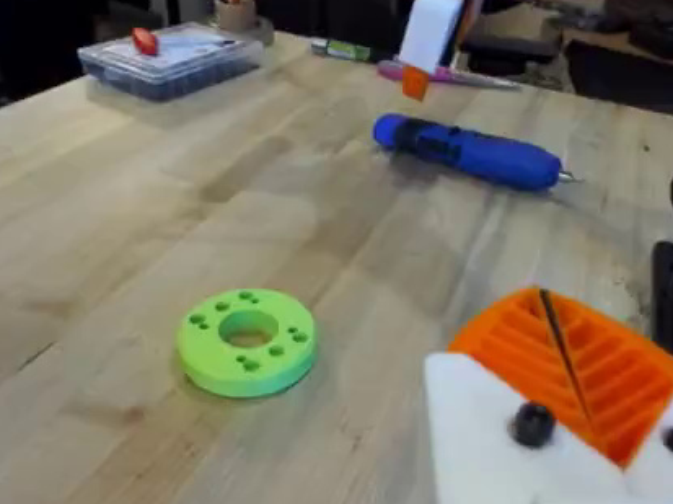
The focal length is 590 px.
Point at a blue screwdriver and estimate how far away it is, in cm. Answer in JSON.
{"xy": [517, 165], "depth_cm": 59.3}
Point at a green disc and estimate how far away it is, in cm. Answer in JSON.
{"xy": [248, 330], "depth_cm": 40.4}
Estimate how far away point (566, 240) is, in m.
0.551
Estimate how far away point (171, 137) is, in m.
0.633
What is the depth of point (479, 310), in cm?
45.7
